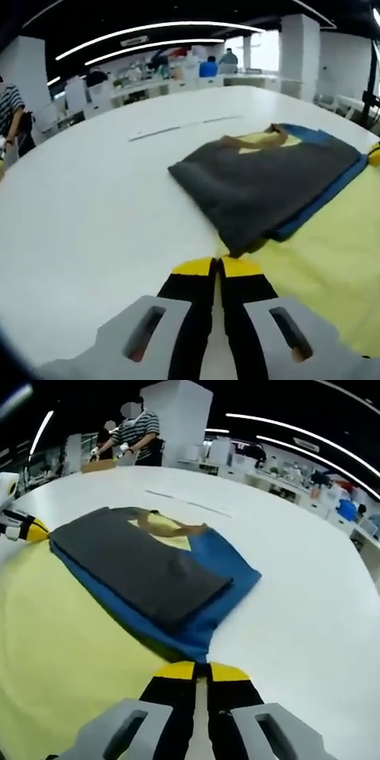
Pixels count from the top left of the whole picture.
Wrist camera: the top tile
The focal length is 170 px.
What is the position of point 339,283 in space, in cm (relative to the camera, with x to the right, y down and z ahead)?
(11.5, 7.8, 7.7)

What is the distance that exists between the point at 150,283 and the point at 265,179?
0.541 ft

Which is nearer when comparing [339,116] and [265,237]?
[265,237]

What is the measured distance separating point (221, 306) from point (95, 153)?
1.260 feet

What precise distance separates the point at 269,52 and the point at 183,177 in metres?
5.501

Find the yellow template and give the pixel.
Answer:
(351, 269)

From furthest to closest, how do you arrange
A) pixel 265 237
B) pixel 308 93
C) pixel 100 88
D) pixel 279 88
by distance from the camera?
pixel 308 93
pixel 279 88
pixel 100 88
pixel 265 237

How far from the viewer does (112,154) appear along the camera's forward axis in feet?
1.034

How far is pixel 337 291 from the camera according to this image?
7.4 centimetres

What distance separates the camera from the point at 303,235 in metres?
0.123

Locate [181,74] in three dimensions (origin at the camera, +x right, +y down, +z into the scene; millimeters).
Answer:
(-178, -1604, 1966)

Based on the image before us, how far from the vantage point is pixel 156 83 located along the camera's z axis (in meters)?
2.061

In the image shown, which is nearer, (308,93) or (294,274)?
(294,274)

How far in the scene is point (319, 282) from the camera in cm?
8.7

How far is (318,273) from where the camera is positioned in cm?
9.2

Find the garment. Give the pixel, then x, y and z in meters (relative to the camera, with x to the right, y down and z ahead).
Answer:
(272, 186), at (0.092, -0.004, 0.173)

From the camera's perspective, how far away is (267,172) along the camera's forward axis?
19.5cm

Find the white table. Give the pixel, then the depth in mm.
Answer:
(74,214), 195 mm

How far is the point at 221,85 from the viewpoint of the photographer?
82.83 inches

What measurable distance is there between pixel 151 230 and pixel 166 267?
0.043 m
